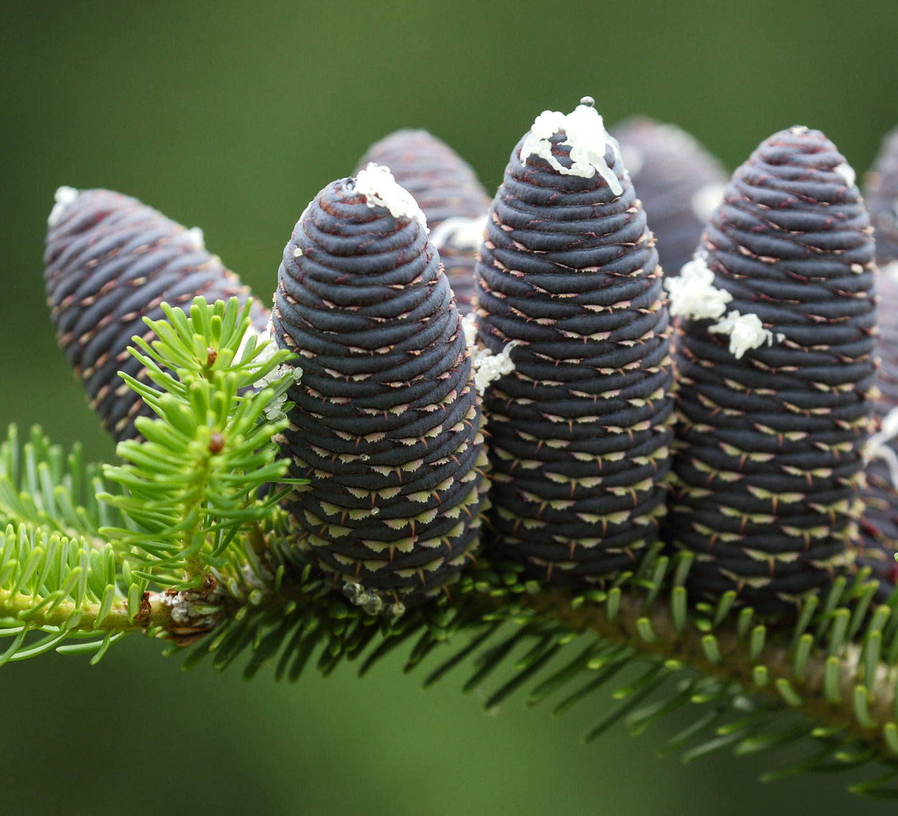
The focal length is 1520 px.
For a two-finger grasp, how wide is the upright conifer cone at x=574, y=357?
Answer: Roughly 0.023 meters.
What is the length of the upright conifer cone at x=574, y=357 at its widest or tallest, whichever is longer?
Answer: Looks like 0.059 meters.
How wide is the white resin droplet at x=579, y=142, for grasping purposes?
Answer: Something like 0.009 meters.
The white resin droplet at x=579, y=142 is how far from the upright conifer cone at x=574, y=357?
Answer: Roughly 0.027 meters in a straight line.
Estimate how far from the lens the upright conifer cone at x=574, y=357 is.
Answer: It's 0.192 meters away.
